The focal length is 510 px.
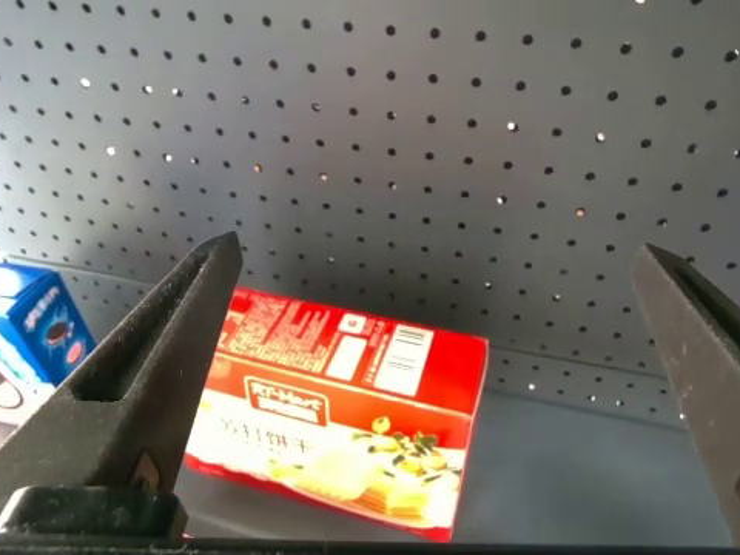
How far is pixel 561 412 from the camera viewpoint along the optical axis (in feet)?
1.393

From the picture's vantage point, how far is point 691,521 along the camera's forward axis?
348 millimetres

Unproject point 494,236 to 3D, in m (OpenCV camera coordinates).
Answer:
(0.087, -0.028, 0.349)

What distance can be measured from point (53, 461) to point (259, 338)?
22.2cm

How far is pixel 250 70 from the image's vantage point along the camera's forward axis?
0.327 metres

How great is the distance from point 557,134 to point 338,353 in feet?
0.594

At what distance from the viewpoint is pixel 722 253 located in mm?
304

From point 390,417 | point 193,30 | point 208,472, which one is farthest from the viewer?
point 208,472

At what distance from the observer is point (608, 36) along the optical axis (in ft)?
0.828

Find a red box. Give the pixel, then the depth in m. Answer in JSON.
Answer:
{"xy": [350, 409], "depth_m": 0.274}

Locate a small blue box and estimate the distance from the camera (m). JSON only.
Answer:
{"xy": [42, 315], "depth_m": 0.357}

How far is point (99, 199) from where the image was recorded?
17.56 inches

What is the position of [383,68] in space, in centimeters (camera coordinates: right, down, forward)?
(0.8, -12.4, 29.9)

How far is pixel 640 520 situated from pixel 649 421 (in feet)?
0.295

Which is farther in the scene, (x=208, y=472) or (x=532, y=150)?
(x=208, y=472)

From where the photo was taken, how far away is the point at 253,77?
0.329 meters

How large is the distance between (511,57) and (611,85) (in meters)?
0.056

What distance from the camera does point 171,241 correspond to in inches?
17.73

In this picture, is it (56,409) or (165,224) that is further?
(165,224)
